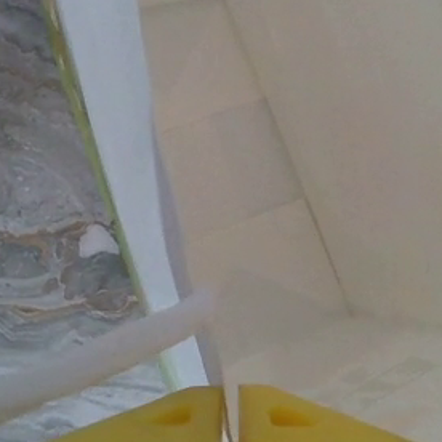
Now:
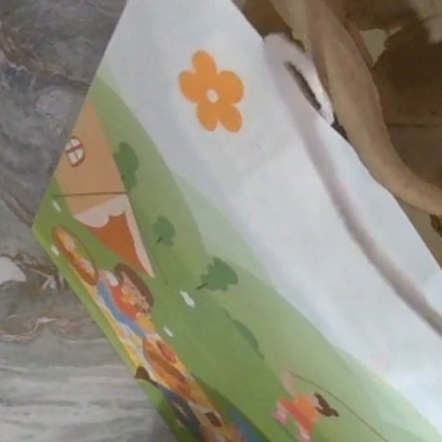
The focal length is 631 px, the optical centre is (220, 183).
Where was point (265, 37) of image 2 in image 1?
moved
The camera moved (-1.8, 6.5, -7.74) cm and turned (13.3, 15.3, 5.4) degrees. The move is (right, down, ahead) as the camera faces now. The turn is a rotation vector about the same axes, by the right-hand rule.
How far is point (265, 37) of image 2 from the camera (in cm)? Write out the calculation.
In image 1: it moved, so can't triangulate
Depth by eye ≈ 16.5 cm
